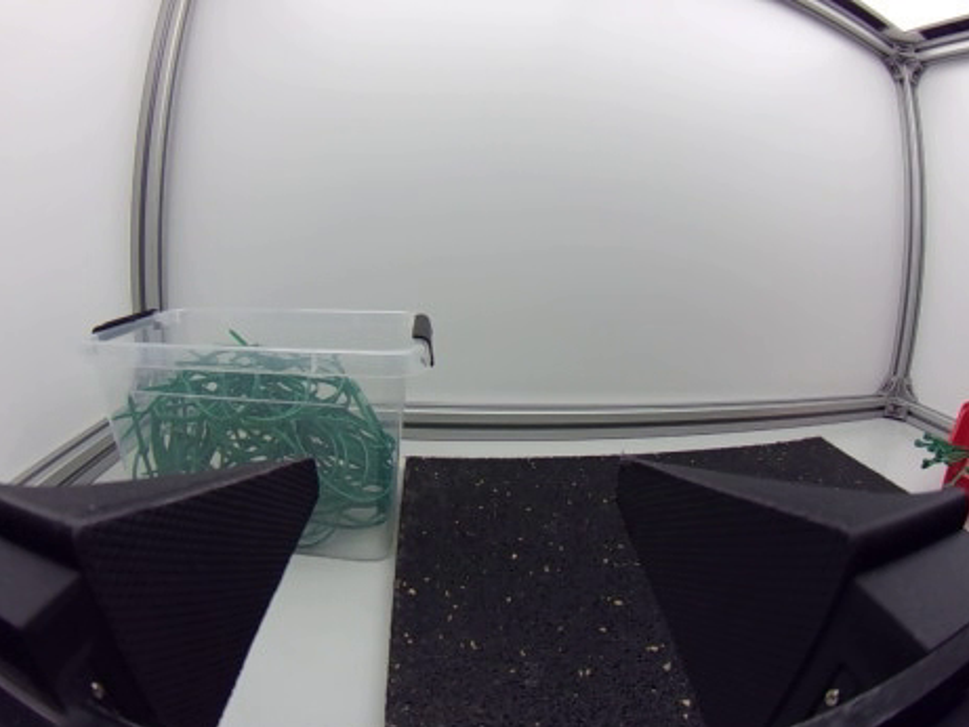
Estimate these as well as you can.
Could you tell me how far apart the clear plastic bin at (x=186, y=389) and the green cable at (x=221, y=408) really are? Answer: 0.031 metres
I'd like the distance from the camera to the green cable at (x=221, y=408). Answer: 0.302 metres
